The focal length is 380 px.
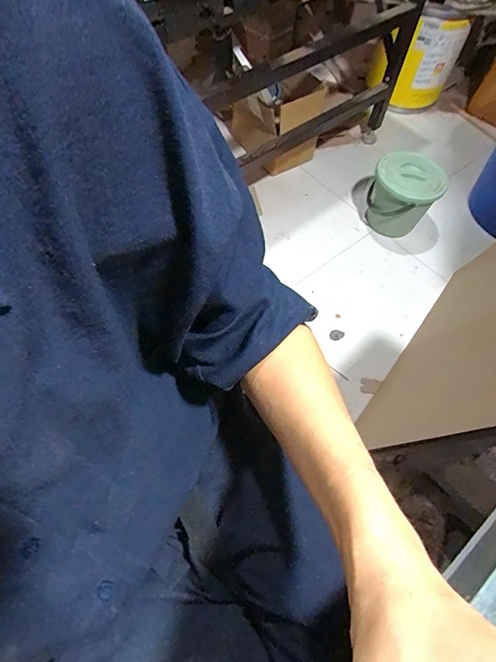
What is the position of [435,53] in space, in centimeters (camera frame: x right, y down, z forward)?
(75.6, -111.8, 155.2)

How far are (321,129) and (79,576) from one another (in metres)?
1.814

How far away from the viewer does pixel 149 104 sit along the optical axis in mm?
178

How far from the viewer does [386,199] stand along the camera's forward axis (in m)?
1.237

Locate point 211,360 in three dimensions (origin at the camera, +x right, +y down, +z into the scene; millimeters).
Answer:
(-31, 25, 325)

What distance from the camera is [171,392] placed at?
0.365 meters

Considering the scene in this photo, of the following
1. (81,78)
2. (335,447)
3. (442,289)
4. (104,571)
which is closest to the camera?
(81,78)

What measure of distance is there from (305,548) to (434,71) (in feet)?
6.464

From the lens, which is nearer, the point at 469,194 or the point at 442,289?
the point at 442,289

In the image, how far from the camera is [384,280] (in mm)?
1268

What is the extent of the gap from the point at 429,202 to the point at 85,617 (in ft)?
4.187

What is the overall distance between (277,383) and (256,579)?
0.178 metres

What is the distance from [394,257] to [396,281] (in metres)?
0.100

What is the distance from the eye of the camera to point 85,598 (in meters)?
0.281

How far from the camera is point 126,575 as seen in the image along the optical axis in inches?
11.97

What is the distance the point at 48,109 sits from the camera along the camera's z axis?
0.497 feet

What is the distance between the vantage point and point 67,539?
0.919 ft

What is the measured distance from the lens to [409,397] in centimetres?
114.2

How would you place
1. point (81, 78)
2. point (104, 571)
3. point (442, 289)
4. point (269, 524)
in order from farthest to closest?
point (442, 289) → point (269, 524) → point (104, 571) → point (81, 78)

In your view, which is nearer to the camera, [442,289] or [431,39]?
[442,289]

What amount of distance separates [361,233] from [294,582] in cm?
124.2

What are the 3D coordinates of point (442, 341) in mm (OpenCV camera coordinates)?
(527, 30, 1044)

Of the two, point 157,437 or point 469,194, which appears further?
point 469,194
